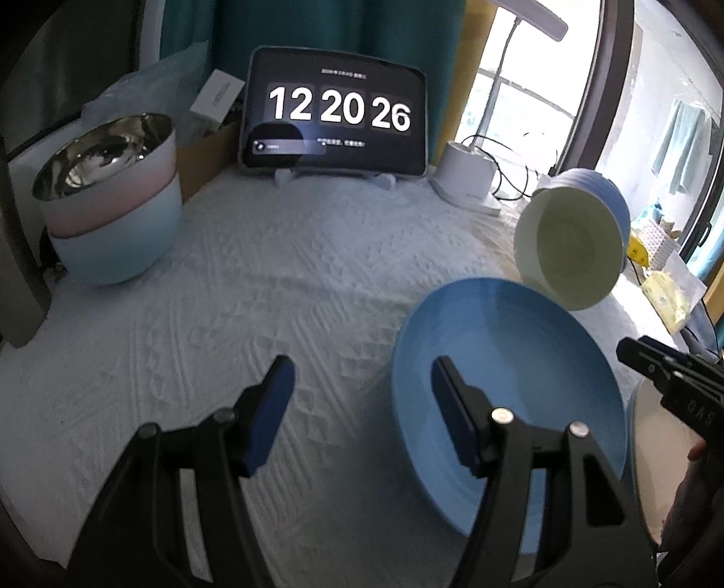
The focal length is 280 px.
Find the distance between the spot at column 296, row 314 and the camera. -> roughly 17.3 centimeters
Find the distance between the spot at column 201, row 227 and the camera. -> roughly 21.6 centimeters
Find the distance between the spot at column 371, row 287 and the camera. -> roughly 20.2 centimeters
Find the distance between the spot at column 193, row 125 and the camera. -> roughly 19.1 centimeters
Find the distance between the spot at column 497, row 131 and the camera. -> roughly 160.8 centimeters
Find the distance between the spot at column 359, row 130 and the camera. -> roughly 30.8 centimeters
